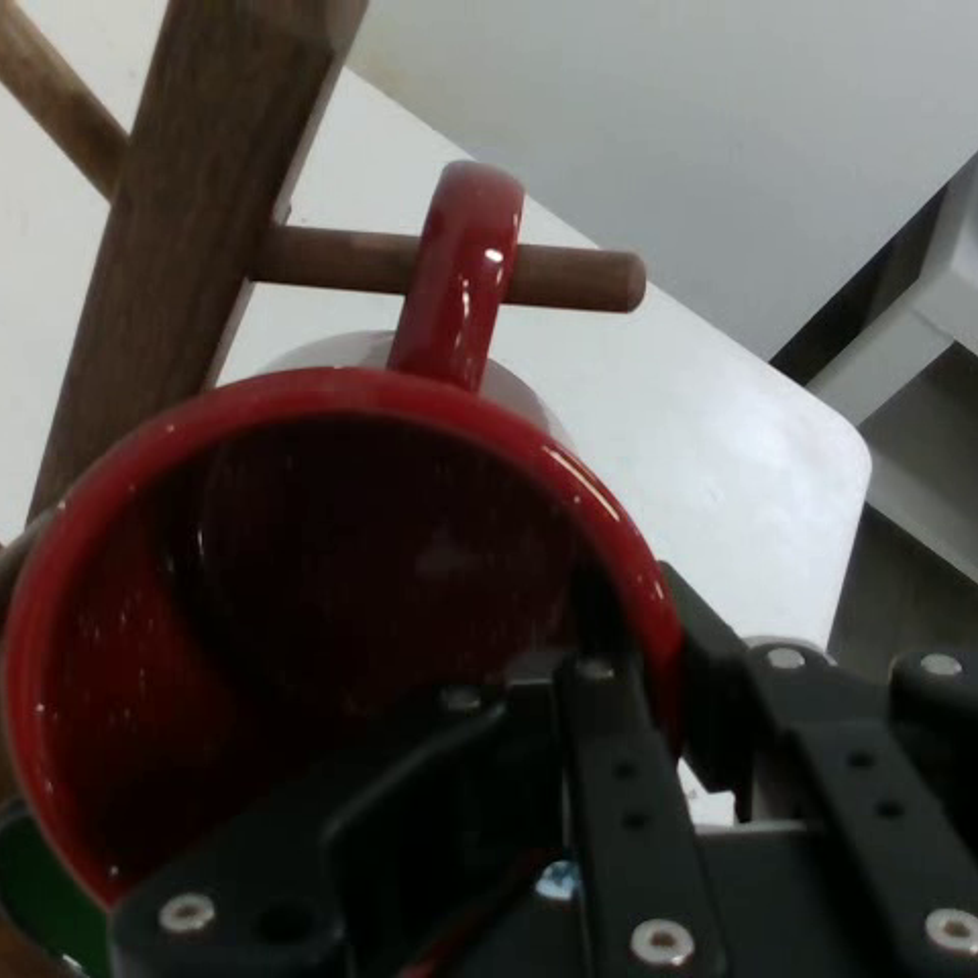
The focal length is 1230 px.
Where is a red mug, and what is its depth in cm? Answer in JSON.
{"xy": [312, 545], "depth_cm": 23.1}
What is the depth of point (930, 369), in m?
1.381
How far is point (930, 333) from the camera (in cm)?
107.8
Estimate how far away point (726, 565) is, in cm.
58.3
